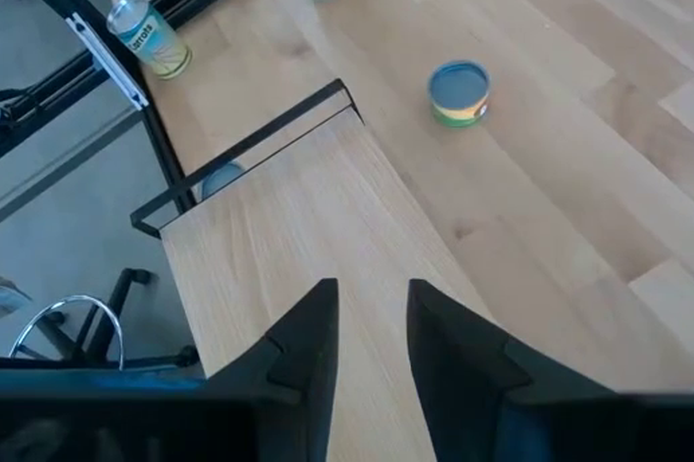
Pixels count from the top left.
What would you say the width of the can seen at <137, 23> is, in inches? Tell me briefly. About 2.4 inches, judging by the image.
